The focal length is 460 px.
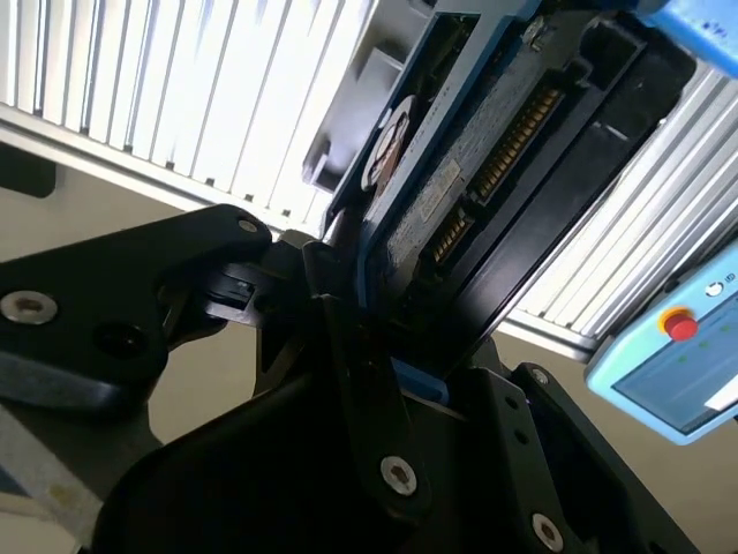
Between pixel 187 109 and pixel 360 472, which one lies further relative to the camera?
pixel 187 109

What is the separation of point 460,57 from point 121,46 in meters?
0.383

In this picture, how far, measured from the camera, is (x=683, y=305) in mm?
474

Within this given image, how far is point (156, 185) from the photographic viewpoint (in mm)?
457

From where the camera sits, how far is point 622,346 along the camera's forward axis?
50.2cm

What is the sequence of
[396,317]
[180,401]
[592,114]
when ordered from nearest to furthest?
[592,114] → [396,317] → [180,401]

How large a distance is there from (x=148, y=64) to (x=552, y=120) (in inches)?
16.18

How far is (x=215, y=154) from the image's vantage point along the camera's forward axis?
438mm

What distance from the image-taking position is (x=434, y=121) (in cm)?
12.1

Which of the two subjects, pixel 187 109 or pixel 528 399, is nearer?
pixel 528 399

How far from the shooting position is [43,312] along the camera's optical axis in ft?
0.215

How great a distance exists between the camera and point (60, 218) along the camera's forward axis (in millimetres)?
1357

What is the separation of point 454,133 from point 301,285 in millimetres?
54

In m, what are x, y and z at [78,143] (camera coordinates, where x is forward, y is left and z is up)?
(0.434, 0.276, 0.126)

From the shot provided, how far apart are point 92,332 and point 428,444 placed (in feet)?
0.199

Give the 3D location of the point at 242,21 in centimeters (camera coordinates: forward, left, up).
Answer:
(37.7, 10.3, 21.1)

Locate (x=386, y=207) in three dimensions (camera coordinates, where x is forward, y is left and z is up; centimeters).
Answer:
(13.0, -0.6, 1.9)

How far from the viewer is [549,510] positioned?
75mm

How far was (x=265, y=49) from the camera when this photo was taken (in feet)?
1.274

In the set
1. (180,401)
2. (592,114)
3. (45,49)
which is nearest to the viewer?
(592,114)

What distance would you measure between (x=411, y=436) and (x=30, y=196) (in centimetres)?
161.0

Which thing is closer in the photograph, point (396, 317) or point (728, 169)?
point (396, 317)
